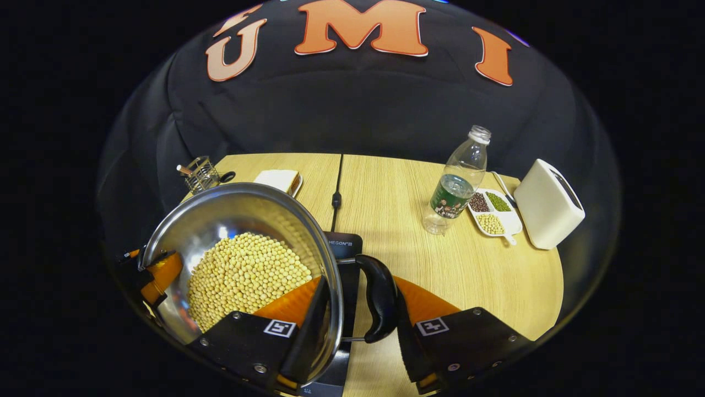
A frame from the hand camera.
Find which of the black induction cooktop @ (344, 245) and the point at (390, 164) lies farther from the camera.
the point at (390, 164)
What's the camera's distance to the point at (438, 256) (inches)? Round it.
9 inches
How much distance separates the camera from the wooden table @ (429, 264) (inches)? Round it.
9 inches
What is the depth value of the point at (475, 170) (inches)? Round it.
7 inches
Which is nearer to the camera, would you say: the point at (290, 318) or the point at (473, 121)?
the point at (290, 318)
How much distance lies between the black induction cooktop @ (344, 245) and the wooden table @ (429, 264), point to point (inches)? Round it.
5 inches
